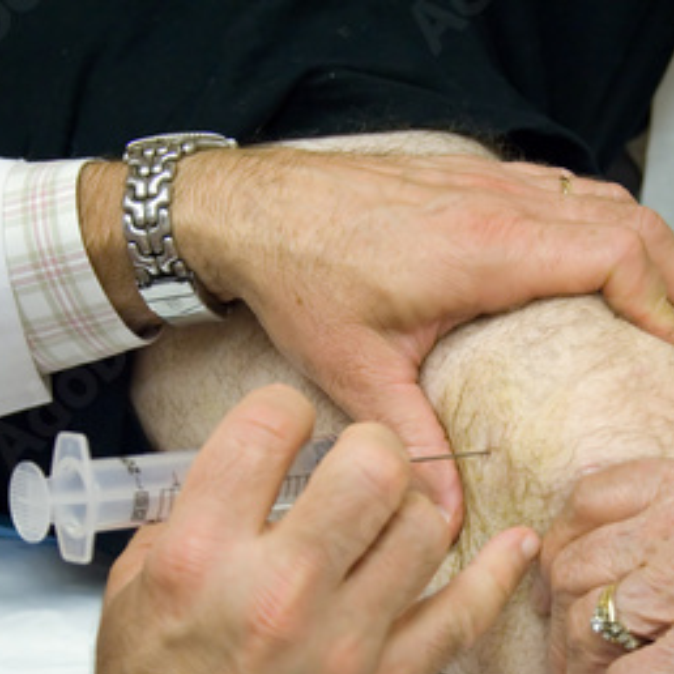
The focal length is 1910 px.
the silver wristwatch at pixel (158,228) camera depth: 0.70 m
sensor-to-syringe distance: 0.63 m
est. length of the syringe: 0.15 m
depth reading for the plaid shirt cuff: 0.71 m
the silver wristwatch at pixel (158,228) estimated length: 0.07 m
